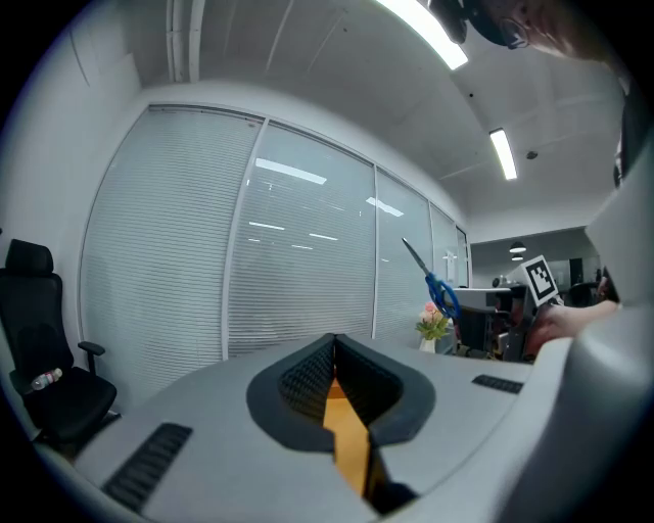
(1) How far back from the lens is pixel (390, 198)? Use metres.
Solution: Close to 1.481 m.
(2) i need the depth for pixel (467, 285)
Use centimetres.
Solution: Around 274.6 cm.
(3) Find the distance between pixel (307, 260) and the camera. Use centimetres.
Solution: It's 100.7 cm away.
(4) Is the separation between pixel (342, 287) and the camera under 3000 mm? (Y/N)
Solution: Y.
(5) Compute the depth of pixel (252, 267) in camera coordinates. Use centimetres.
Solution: 84.5 cm, roughly.
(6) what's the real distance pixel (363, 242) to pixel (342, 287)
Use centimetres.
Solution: My estimate is 41.1 cm.
